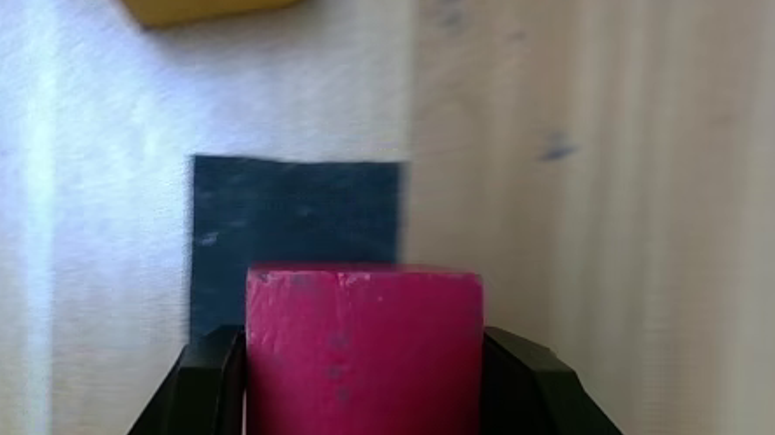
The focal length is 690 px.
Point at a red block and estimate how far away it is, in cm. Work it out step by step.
Location: (363, 355)
Endpoints: (248, 385), (479, 385)
Size in pixels = 479 - 248 = 231 px
Physical size ~ 4.1 cm
Depth = focal length * physical size / size in pixels = 690 * 4.1 / 231 = 12.2 cm
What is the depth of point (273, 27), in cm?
15.7
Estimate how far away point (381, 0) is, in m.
0.16
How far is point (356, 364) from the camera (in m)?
0.12
